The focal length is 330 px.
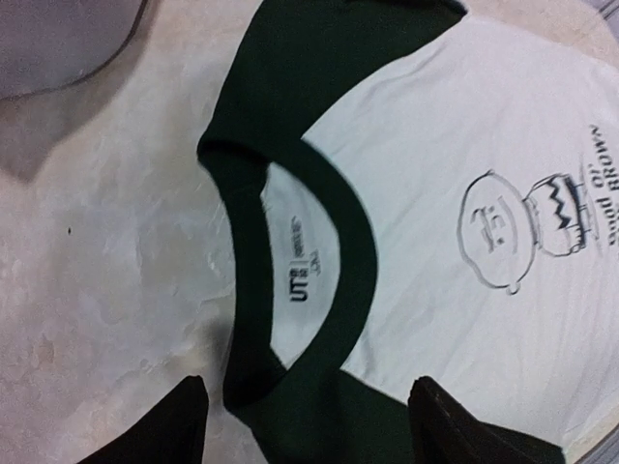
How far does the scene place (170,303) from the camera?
0.19 metres

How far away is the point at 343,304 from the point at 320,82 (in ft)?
0.53

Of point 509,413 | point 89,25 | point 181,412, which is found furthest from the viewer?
point 509,413

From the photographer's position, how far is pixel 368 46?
24.5 cm

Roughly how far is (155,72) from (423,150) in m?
0.21

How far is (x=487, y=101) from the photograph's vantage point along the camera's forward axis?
260mm

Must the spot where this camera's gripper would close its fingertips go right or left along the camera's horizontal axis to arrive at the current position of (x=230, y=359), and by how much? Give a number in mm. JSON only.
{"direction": "left", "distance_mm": 46}

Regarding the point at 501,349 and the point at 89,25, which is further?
the point at 501,349

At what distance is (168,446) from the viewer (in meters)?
0.06

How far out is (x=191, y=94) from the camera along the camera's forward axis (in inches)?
8.55

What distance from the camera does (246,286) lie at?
19.5 centimetres

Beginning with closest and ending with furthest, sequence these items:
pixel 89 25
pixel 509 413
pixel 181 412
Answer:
pixel 181 412 < pixel 89 25 < pixel 509 413

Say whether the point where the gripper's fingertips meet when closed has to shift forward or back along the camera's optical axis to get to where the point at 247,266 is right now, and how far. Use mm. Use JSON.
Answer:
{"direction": "forward", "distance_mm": 105}

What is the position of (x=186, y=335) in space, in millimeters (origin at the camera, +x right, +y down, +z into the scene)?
(-75, 67, 187)

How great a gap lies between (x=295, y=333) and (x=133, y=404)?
118 mm

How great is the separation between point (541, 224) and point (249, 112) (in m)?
0.26

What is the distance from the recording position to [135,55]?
0.22 m

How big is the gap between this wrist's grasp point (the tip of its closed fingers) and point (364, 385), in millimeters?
120

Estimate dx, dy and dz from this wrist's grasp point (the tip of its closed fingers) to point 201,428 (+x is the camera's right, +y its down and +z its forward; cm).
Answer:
(-3.3, 1.0, -0.6)

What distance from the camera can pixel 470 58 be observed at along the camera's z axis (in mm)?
268

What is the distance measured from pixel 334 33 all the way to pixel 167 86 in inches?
5.57

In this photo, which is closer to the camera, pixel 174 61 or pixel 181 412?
pixel 181 412

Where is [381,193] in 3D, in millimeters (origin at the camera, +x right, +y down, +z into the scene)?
(51, -23, 222)

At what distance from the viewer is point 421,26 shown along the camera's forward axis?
26.2cm

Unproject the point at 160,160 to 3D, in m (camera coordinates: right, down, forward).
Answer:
(-0.099, -0.045, 0.204)

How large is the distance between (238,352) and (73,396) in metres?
0.12
